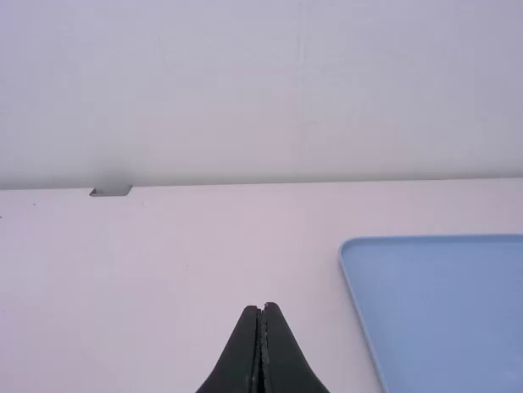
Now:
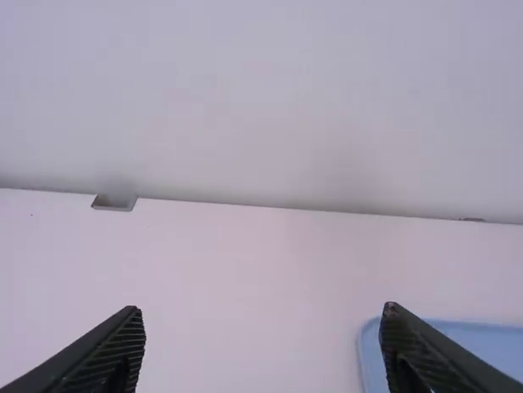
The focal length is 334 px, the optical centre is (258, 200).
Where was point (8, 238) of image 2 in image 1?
[13, 220]
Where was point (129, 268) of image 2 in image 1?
[126, 230]
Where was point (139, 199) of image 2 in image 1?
[134, 188]
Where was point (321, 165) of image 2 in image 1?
[292, 138]
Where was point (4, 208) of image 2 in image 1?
[9, 202]
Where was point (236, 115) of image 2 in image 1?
[214, 97]
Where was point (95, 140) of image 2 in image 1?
[94, 134]
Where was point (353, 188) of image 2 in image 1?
[323, 157]
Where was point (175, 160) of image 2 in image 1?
[165, 146]
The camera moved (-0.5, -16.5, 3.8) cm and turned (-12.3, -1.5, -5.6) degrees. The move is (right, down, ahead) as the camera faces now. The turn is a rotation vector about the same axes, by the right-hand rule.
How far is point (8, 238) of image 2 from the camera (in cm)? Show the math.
In image 1: (13, 220)
Lens distortion: small
Without the rotation = (13, 220) rotated by (12.3, 1.5, 5.6) degrees = (25, 125)
Disparity in y = 125 - 238 = -113 px
Pixels from centre = 125 - 200 = -75 px
Depth = (focal length * move down - pixels from centre * move ahead) / disparity = (334 * (-16.5) - (-75) * 3.8) / (-113) = (-5511 - (-285)) / (-113) = -5226 / (-113) = 46.2 cm
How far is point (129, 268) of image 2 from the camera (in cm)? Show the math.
In image 1: (126, 230)
Lens distortion: small
Without the rotation = (126, 230) rotated by (12.3, 1.5, 5.6) degrees = (136, 146)
Disparity in y = 146 - 268 = -122 px
Pixels from centre = 146 - 200 = -54 px
Depth = (focal length * move down - pixels from centre * move ahead) / disparity = (334 * (-16.5) - (-54) * 3.8) / (-122) = (-5511 - (-205.2)) / (-122) = -5305.8 / (-122) = 43.5 cm
